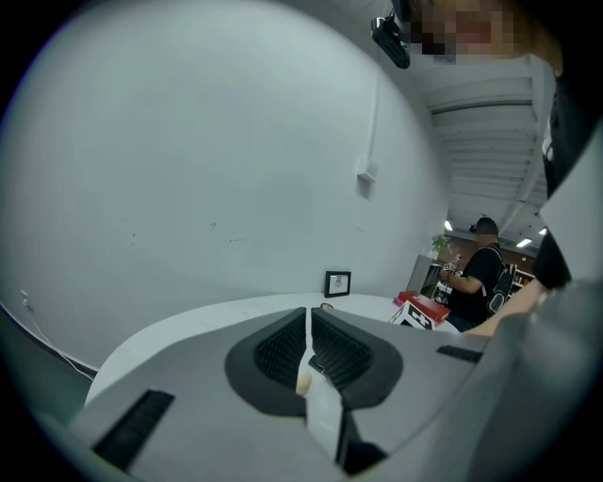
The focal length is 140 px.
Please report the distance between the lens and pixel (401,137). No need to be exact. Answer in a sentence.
From where the picture was taken, pixel (401,137) is about 68 cm away.
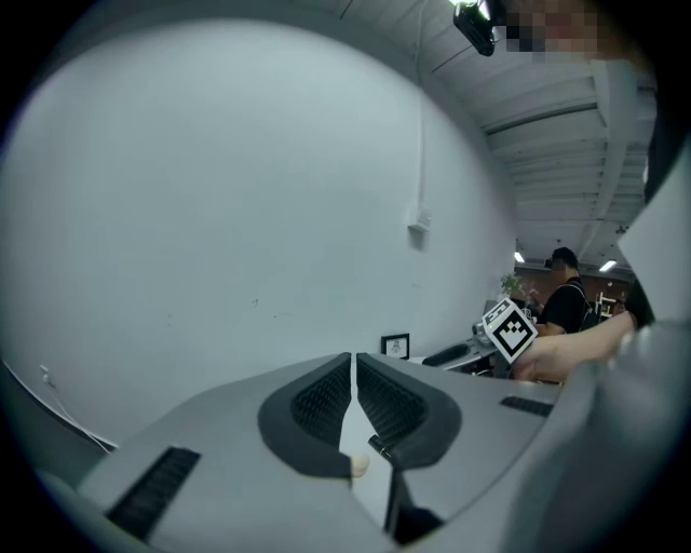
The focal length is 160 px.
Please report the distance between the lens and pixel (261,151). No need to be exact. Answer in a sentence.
From where the picture was taken, pixel (261,151) is about 35 cm away.
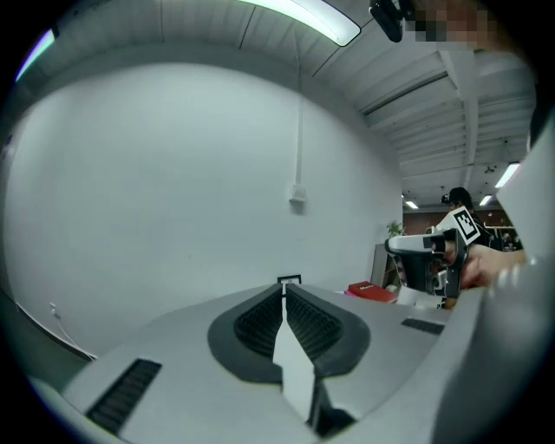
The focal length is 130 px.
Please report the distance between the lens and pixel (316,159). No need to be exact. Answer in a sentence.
From where the picture was taken, pixel (316,159) is about 83 cm away.
